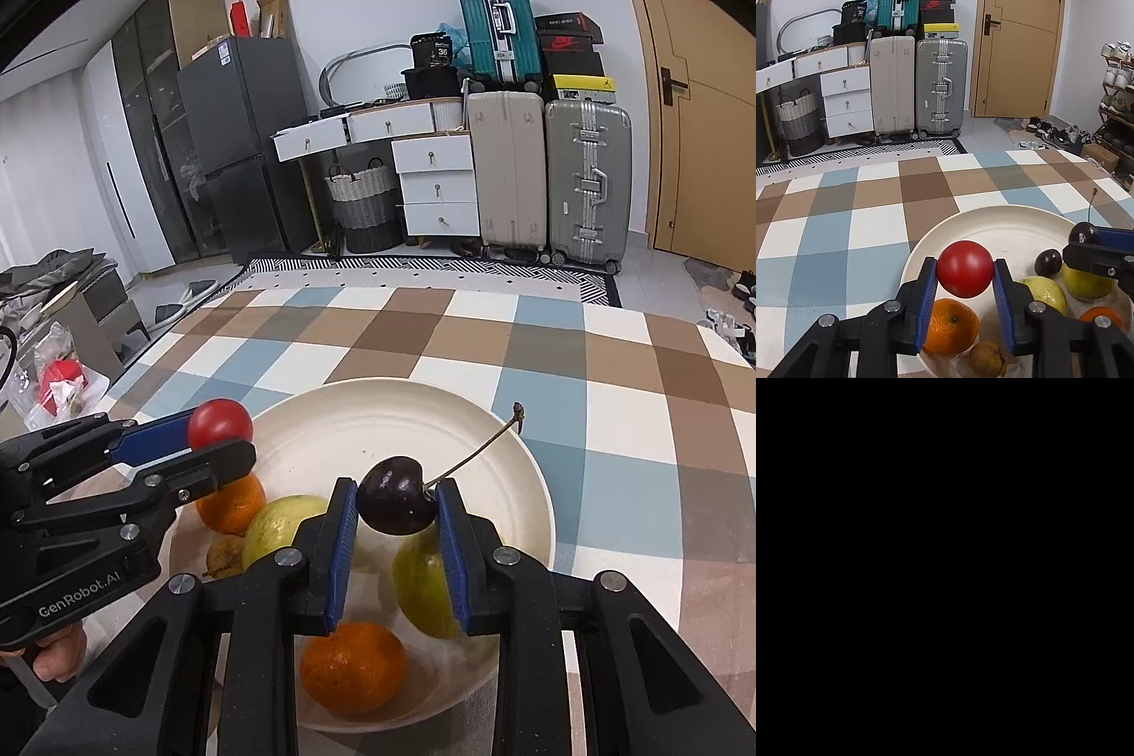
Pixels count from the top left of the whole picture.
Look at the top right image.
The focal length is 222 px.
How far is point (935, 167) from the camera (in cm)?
39.6
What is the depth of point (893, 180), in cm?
35.5
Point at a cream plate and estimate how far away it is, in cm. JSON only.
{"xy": [999, 226], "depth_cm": 26.9}
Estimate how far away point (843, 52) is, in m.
1.113
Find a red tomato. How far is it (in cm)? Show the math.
Pixel: (965, 268)
Edge pixels: (941, 253), (989, 285)
Size in the image = √((989 - 941)² + (285 - 253)²) = 58 px
Physical size ≈ 3.1 cm
Distance = focal length · physical size / size in the image = 222 · 3.1 / 58 = 11.9 cm
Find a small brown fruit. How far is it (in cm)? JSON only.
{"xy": [986, 359], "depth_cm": 13.2}
